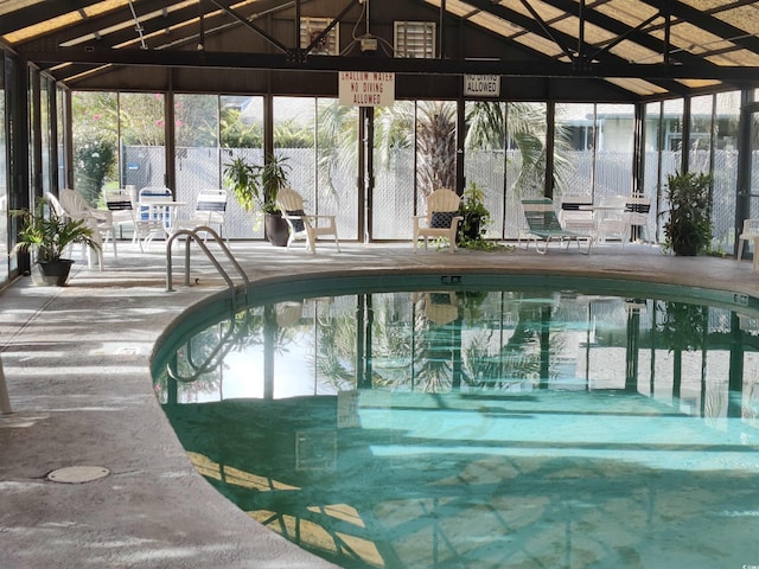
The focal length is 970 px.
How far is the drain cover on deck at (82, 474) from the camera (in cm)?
373.6
